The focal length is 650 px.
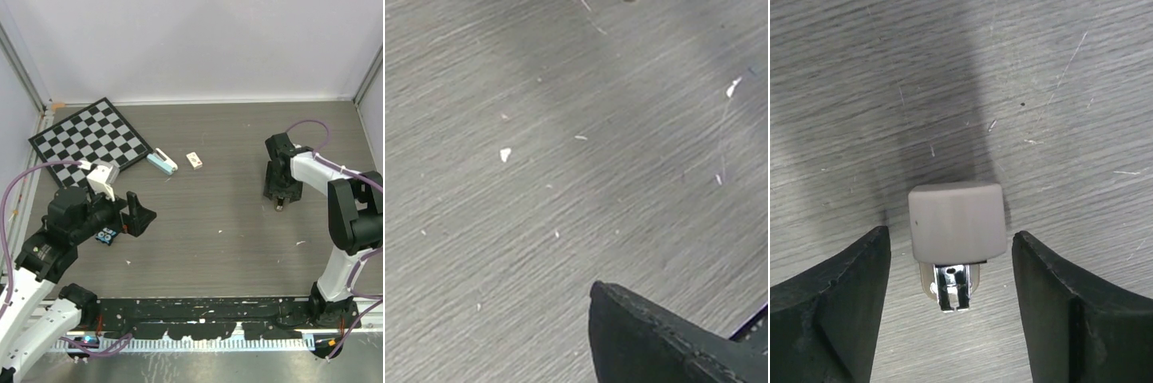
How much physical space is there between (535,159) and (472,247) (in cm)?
8.1

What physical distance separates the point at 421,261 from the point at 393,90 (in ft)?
0.365

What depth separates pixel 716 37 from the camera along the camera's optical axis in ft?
1.926

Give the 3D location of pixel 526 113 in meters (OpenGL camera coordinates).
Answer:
(-0.036, 0.054, -0.454)

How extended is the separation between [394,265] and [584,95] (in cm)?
19.8

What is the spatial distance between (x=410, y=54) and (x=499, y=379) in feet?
0.702

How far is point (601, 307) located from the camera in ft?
0.475

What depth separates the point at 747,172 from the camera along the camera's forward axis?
21.98 inches

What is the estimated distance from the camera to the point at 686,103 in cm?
54.4

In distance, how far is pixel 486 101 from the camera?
1.438 feet

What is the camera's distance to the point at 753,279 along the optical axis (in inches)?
20.78

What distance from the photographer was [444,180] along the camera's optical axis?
403 millimetres

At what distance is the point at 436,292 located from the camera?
377 millimetres

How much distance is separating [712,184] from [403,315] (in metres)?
0.271

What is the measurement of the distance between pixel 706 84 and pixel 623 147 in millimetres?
110

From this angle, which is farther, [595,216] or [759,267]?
[759,267]

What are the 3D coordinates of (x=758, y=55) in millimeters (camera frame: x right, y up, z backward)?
(147, 115, -610)

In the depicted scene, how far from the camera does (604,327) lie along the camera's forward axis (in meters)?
0.141

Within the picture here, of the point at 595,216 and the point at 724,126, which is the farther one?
the point at 724,126

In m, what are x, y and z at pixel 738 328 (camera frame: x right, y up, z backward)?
(0.111, -0.099, -0.504)
